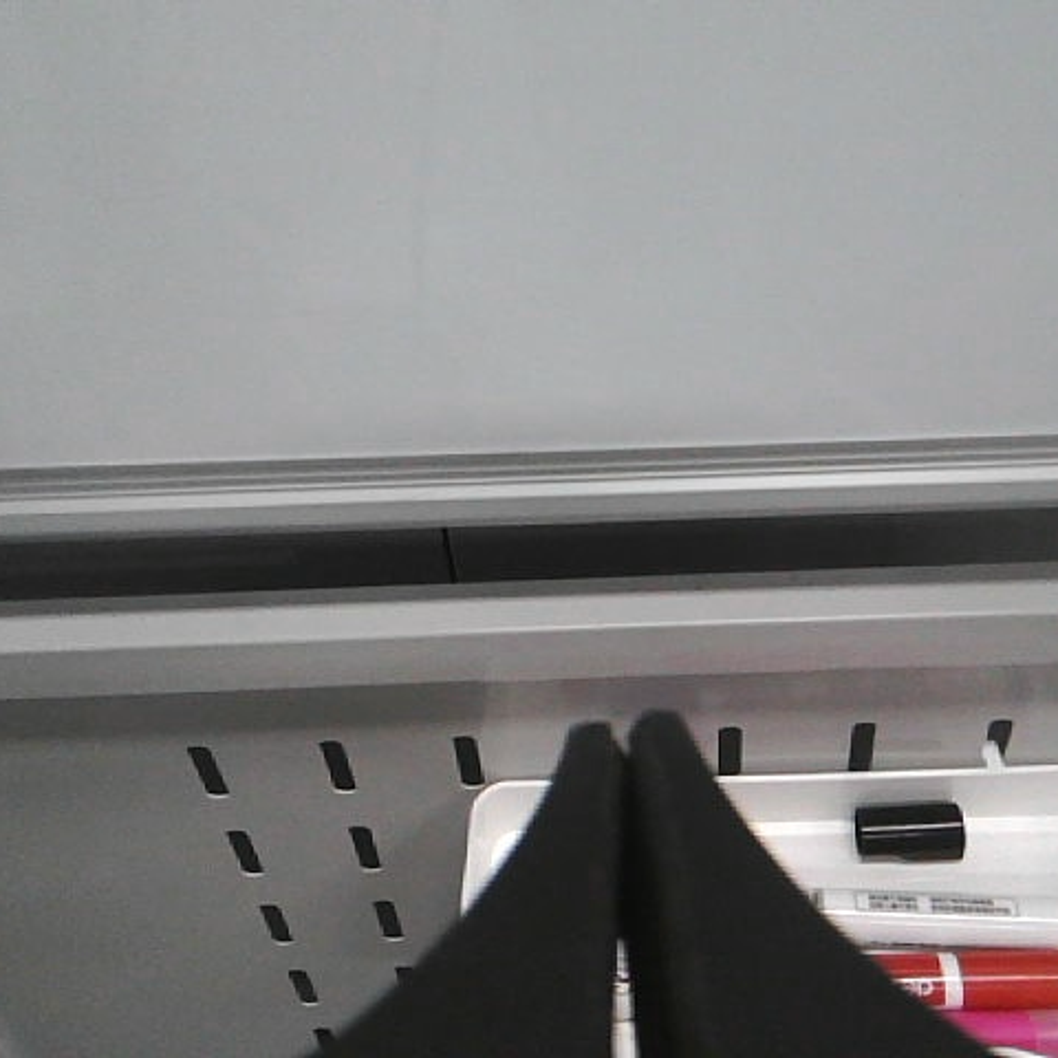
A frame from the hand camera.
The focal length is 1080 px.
the red marker z distance from camera:
11 in.
the loose black cap depth estimate:
13 in.
